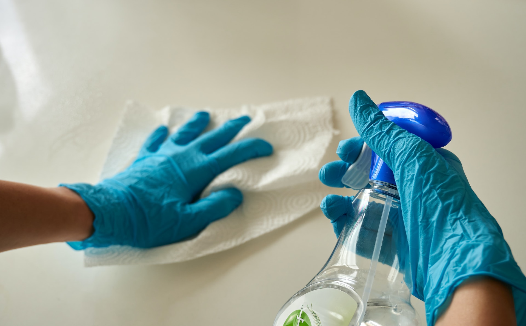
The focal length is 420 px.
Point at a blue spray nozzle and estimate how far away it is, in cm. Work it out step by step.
Pixel: (415, 126)
Opposite edges: (369, 173), (432, 109)
Span in the image = sqrt((432 - 369)**2 + (173 - 109)**2) = 90 px
Physical span ~ 5.4 cm
Depth = focal length * physical span / span in the image = 420 * 5.4 / 90 = 25.2 cm
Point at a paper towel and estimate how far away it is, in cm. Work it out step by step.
Pixel: (255, 177)
Opposite edges: (85, 251), (335, 131)
Span in the image = sqrt((335 - 85)**2 + (251 - 131)**2) = 277 px
Physical span ~ 27.0 cm
Depth = focal length * physical span / span in the image = 420 * 27.0 / 277 = 40.9 cm
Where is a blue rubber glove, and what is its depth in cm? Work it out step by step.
Pixel: (169, 186)
Opposite edges: (71, 245), (260, 139)
Span in the image = sqrt((260 - 71)**2 + (245 - 139)**2) = 217 px
Physical span ~ 20.2 cm
Depth = focal length * physical span / span in the image = 420 * 20.2 / 217 = 39.1 cm
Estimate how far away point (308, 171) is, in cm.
39.5
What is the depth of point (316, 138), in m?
0.429
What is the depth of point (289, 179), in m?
0.397
